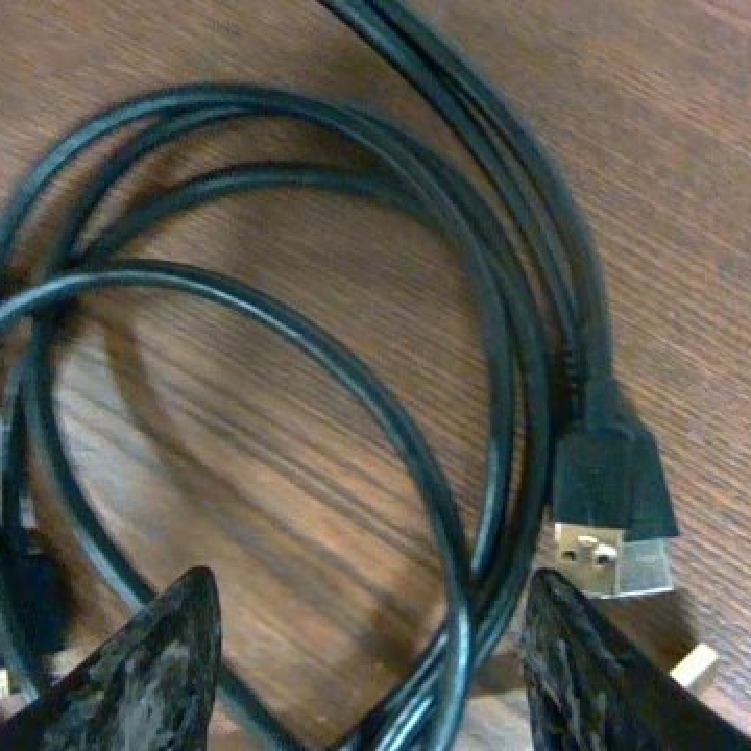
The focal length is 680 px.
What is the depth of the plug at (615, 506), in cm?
14.0
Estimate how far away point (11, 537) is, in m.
0.16
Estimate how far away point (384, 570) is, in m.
0.15
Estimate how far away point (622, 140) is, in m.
0.16
